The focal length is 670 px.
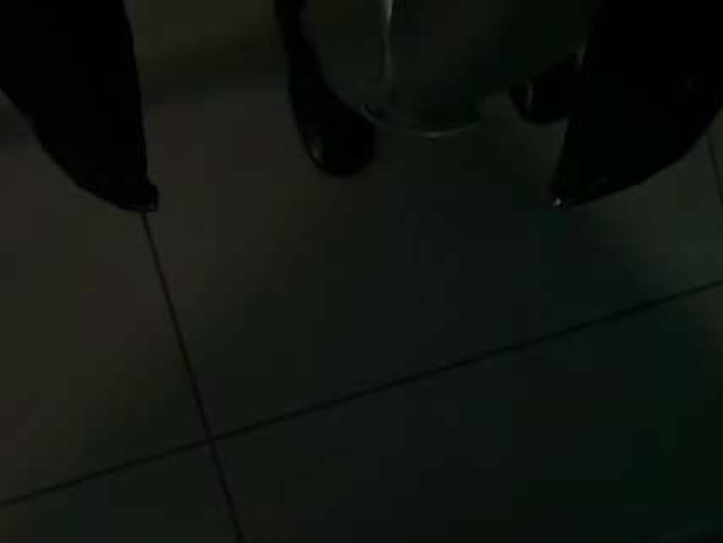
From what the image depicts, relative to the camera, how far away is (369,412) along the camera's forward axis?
0.700 meters

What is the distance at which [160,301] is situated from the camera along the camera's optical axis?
2.112 feet

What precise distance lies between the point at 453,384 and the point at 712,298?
0.314 metres

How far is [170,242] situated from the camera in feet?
2.100

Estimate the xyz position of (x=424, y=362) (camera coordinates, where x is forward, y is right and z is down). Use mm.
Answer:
(707, 65, 95)

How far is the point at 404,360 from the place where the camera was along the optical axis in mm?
702

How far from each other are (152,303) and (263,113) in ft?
0.705

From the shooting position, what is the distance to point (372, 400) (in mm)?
699

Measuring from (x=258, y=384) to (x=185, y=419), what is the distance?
8.1 centimetres

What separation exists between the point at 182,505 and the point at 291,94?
16.89 inches

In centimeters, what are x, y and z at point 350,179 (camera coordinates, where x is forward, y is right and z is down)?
(66.7, -1.2, -9.2)

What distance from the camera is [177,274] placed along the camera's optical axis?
2.116 feet

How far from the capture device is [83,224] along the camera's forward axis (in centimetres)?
62.2

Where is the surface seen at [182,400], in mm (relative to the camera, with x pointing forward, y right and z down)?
(659, -181, 131)

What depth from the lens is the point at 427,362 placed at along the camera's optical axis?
2.323ft

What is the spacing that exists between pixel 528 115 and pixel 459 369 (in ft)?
0.886

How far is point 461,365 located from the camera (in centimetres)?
71.8

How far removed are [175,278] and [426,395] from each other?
0.288 m
